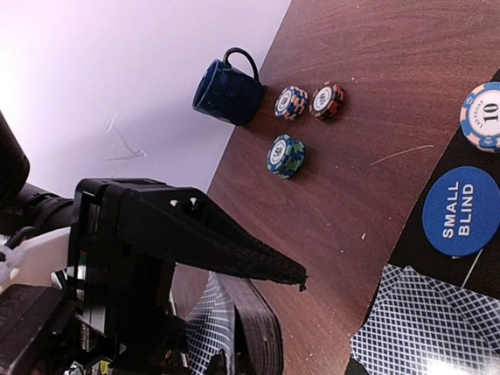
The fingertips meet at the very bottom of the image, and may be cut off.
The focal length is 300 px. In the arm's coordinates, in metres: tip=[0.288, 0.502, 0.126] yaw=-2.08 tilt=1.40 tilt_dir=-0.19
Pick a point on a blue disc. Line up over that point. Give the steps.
Blue disc: at (461, 211)
Going straight down, the gripper lands at: (231, 366)
Gap right in the image: about 0.072 m
Gap up in the image: about 0.056 m
Image right, in the arm's axes = (cos(yaw), sin(yaw)) = (cos(-2.08), sin(-2.08)) = (-0.487, -0.873)
Image up, in the arm's axes = (-sin(yaw), cos(yaw)) = (0.873, -0.487)
Move = gap right * image right + gap up * image up = 0.072 * (-0.487, -0.873) + 0.056 * (0.873, -0.487) = (0.014, -0.090) m
Goal = tip + move = (0.288, 0.502) + (0.014, -0.090) = (0.302, 0.412) m
Distance to move = sqrt(0.014^2 + (-0.090)^2) = 0.091 m
Already lined up (within 0.02 m)? 0.091 >= 0.02, so no
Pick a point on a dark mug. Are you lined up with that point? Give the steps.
Dark mug: at (226, 87)
Going straight down, the gripper lands at: (231, 366)
Gap right in the image: about -0.051 m
Gap up in the image: about 0.386 m
Image right, in the arm's axes = (cos(yaw), sin(yaw)) = (cos(-2.08), sin(-2.08)) = (-0.487, -0.873)
Image up, in the arm's axes = (-sin(yaw), cos(yaw)) = (0.873, -0.487)
Move = gap right * image right + gap up * image up = -0.051 * (-0.487, -0.873) + 0.386 * (0.873, -0.487) = (0.362, -0.143) m
Goal = tip + move = (0.288, 0.502) + (0.362, -0.143) = (0.650, 0.359) m
Distance to move = sqrt(0.362^2 + (-0.143)^2) = 0.389 m
Lined up (within 0.02 m)? 0.389 >= 0.02, so no
